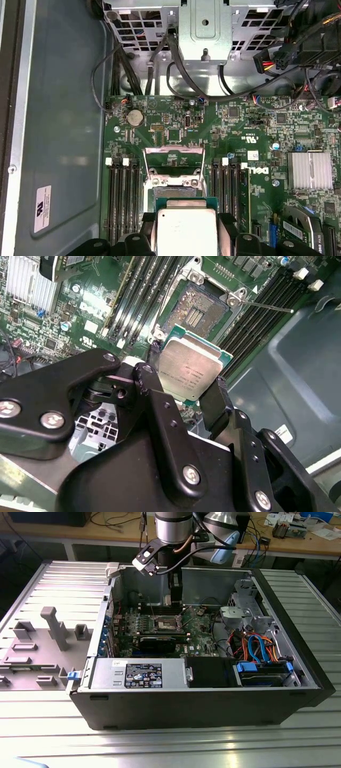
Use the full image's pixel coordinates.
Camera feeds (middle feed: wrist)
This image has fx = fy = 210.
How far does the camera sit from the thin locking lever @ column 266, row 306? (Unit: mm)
177 mm

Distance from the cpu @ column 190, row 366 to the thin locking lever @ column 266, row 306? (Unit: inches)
3.6 in

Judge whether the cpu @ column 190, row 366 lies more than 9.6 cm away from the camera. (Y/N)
Y

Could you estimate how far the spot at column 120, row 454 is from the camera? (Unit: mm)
65 mm

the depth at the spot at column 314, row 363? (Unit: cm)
18.3 cm

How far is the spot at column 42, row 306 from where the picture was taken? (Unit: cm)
21.9 cm

